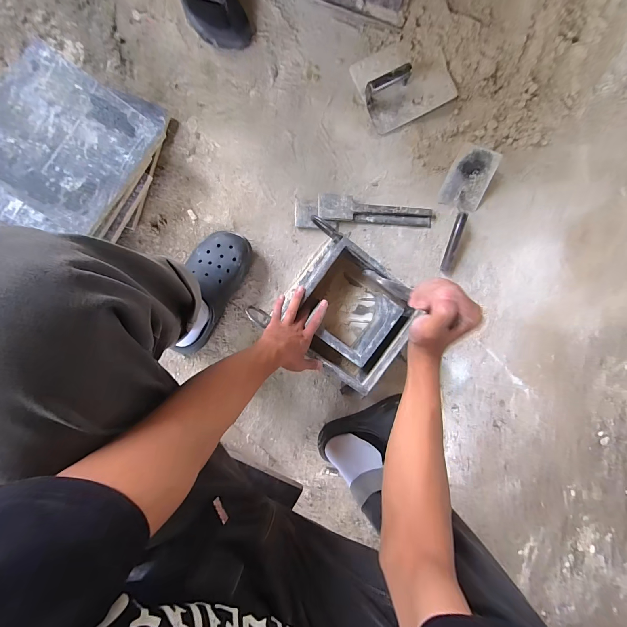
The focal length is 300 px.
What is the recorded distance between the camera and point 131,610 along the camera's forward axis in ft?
0.605

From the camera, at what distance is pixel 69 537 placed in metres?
0.162

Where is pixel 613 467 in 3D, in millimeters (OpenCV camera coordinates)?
(887, 456, 901)

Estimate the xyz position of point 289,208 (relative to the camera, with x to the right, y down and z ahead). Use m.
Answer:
(-0.055, -0.238, 0.692)

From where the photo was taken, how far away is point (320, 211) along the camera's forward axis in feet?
2.241

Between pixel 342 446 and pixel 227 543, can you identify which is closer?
pixel 227 543

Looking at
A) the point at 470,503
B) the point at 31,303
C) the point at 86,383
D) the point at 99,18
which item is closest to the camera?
the point at 31,303

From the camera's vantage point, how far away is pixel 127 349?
0.727 feet

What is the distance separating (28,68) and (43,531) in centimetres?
74.9

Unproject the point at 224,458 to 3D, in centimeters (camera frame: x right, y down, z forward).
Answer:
(-11.9, 19.5, 41.0)

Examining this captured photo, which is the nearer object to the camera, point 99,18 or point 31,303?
point 31,303

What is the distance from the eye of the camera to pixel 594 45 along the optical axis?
0.717 m

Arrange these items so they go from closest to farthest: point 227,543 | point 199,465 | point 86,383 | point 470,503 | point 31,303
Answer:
point 31,303
point 86,383
point 199,465
point 227,543
point 470,503

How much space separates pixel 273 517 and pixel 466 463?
606 mm

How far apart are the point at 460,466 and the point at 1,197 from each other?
1.156m

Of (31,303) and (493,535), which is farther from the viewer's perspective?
(493,535)

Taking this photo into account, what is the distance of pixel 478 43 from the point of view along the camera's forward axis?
0.679 m

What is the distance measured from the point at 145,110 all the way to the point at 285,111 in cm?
28.9

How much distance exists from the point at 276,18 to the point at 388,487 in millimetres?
936

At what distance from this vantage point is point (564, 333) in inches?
31.51

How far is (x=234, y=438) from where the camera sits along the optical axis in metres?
0.653

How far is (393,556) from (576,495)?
35.73 inches

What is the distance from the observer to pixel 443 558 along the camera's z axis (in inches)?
12.94
